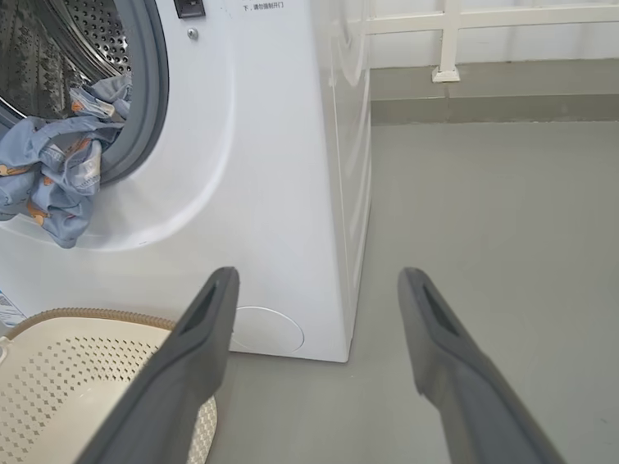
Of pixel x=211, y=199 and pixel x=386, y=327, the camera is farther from pixel x=386, y=327.
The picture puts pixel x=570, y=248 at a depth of 64.7cm.
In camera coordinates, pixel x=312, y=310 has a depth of 46.4cm.
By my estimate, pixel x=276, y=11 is 25.6cm from the camera.
